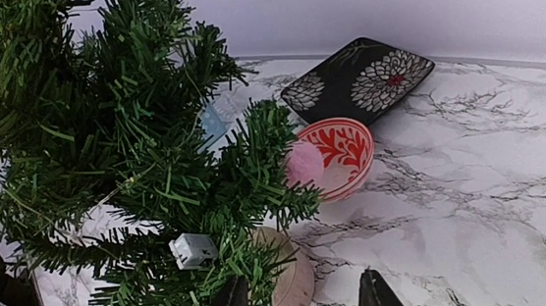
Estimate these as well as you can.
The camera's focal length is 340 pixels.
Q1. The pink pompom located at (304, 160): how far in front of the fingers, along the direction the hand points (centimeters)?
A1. 19.3 cm

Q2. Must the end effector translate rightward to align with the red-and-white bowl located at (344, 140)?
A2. yes

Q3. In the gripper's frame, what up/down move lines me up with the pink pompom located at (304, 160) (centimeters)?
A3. down 7.8 cm

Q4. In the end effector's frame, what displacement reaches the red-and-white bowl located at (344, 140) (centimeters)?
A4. right 5.4 cm; down 11.8 cm; forward 29.8 cm

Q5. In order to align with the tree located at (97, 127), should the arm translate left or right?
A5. left

